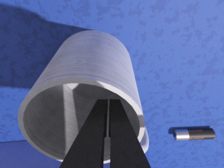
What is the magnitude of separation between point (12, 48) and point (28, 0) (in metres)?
0.050

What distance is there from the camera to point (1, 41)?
155mm

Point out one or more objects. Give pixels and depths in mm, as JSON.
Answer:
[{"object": "battery", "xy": [193, 134], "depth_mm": 212}, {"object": "mug", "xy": [75, 101], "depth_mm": 172}]

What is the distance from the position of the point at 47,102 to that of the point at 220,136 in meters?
0.237

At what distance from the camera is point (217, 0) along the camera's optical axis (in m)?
0.136

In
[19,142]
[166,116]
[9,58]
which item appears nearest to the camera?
[9,58]

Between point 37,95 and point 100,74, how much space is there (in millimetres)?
56

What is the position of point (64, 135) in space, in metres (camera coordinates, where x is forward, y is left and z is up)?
(0.135, 0.039, -0.042)

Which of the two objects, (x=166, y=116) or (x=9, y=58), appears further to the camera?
(x=166, y=116)

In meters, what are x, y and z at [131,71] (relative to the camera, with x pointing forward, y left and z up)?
(0.128, -0.016, 0.009)

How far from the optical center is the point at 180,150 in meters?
0.252

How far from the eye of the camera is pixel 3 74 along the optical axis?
175mm

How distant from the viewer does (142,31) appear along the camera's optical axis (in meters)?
0.150

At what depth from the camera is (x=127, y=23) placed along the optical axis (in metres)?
0.147

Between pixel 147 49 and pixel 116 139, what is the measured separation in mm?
104

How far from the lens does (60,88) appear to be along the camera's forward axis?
16.4 centimetres

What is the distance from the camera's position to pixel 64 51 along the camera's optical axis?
117mm

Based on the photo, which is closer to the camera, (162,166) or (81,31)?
(81,31)
